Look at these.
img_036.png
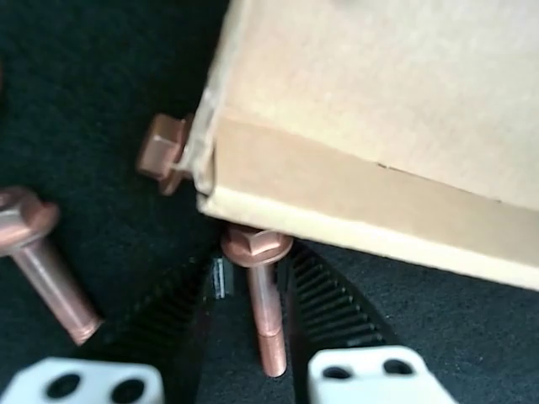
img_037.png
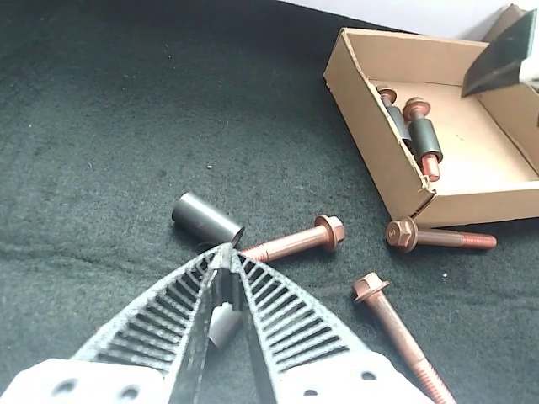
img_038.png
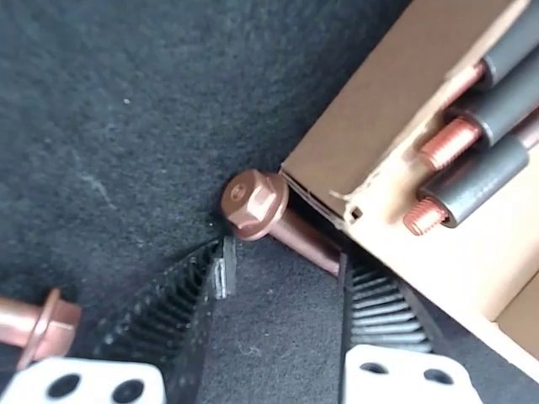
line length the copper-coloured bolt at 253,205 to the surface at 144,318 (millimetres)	42
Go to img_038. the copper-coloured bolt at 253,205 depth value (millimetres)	109
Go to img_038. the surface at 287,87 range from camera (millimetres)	114
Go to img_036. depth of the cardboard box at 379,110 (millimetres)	111
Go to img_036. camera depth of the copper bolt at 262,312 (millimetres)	125
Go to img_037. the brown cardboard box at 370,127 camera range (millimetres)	247
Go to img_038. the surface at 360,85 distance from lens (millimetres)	112
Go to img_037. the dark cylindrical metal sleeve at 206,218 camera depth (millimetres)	179
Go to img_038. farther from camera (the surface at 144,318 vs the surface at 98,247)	surface at 98,247
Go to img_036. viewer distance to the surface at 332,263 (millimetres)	136
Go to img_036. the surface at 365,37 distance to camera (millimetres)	102
